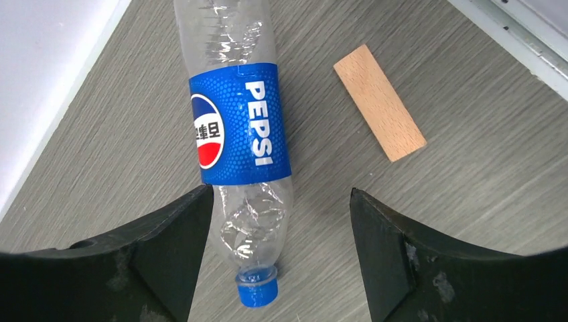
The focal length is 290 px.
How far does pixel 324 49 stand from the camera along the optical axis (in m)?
0.21

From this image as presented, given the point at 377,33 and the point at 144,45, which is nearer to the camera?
the point at 377,33

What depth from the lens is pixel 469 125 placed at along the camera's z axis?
0.18m

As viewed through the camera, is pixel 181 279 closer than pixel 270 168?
Yes

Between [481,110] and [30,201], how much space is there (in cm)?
46.0

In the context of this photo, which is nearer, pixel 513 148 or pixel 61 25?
pixel 513 148

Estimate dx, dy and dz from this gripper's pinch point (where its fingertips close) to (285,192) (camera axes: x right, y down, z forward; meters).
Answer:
(0.003, 0.004, 0.049)

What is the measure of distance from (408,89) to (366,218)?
11.3 cm

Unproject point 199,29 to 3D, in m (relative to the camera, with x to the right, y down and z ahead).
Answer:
(-0.054, -0.083, 0.180)

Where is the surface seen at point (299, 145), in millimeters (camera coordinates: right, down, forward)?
(10, -13, 220)

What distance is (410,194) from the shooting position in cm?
19.7

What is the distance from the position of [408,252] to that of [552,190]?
6.13 inches

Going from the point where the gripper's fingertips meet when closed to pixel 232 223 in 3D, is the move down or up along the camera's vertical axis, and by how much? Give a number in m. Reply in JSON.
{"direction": "down", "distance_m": 0.024}

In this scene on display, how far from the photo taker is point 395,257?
0.09 metres

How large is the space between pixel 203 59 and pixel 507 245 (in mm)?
226

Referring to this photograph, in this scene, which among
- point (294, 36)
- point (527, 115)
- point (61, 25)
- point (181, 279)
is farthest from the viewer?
point (61, 25)

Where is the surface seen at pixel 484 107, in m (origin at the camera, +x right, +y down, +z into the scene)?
(0.124, -0.034, 0.178)

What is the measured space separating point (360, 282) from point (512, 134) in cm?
14.0

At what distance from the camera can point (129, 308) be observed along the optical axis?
0.07 metres

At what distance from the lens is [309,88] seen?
0.21m

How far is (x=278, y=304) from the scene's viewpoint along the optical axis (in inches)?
9.40

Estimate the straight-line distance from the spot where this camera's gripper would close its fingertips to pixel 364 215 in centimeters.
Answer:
4.6

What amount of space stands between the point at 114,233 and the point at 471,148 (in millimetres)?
197

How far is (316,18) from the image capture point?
0.680 ft

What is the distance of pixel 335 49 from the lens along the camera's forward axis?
205 mm

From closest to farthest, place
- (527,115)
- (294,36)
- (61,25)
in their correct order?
1. (527,115)
2. (294,36)
3. (61,25)

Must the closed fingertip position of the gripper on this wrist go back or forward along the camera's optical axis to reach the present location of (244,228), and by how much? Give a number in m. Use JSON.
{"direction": "forward", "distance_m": 0.043}
